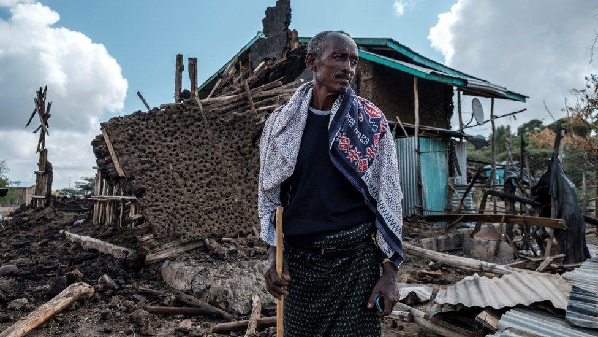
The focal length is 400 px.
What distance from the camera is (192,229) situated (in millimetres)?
5680

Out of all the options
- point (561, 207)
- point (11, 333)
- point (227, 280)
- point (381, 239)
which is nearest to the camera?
point (381, 239)

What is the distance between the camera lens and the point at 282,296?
1870 millimetres

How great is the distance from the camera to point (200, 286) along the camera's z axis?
488 cm

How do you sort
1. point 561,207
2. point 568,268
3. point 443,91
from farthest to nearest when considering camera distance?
point 443,91 > point 561,207 > point 568,268

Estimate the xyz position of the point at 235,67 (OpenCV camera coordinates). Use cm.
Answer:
(-159, -253, 1012)

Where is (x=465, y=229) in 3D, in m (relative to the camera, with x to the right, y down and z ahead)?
(4.38, 1.60, 10.65)

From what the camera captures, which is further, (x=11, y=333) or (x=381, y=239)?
(x=11, y=333)

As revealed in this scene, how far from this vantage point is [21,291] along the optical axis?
516cm

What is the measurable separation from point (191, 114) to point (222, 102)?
56 cm

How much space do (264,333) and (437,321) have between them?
168 centimetres

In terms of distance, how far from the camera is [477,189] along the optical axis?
1694 cm

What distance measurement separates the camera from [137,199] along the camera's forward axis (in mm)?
5656

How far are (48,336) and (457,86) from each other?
10.9m

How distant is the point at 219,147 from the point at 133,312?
2760mm

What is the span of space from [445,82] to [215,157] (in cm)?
706

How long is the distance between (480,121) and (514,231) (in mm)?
3338

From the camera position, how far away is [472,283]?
411cm

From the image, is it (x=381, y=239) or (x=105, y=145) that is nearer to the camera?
(x=381, y=239)

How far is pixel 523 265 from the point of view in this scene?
619 centimetres

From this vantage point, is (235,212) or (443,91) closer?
(235,212)

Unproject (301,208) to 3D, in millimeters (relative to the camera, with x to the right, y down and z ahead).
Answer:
(12, 173, 1758)

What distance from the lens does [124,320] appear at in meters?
4.38
